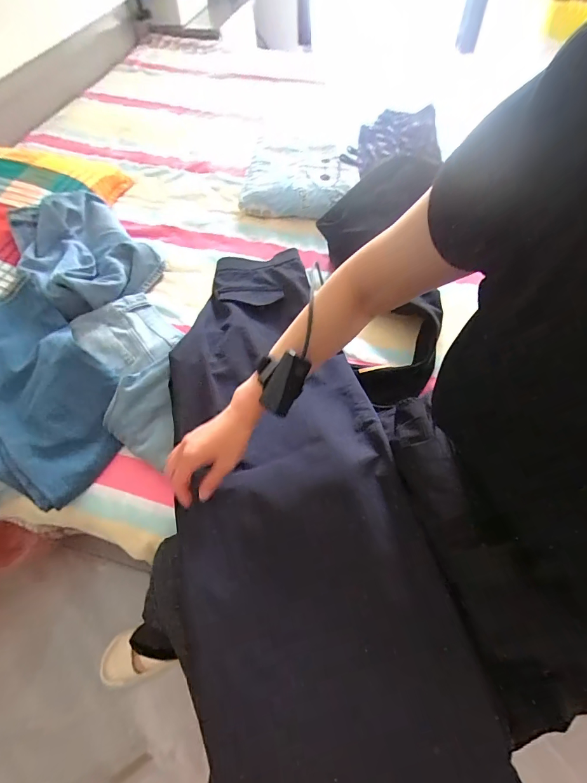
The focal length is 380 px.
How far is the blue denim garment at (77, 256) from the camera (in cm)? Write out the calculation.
Edges: (45, 196), (146, 293)
Real span ≈ 30.0 cm
Span in the image = √((146 − 45)² + (293 − 196)²) = 140 px
Depth = focal length × real span / span in the image = 380 × 30.0 / 140 = 81.4 cm
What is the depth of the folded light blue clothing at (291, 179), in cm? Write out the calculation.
Edges: (243, 179), (359, 179)
Real span ≈ 28.3 cm
Span in the image = 359 − 243 = 116 px
Depth = focal length × real span / span in the image = 380 × 28.3 / 116 = 92.7 cm
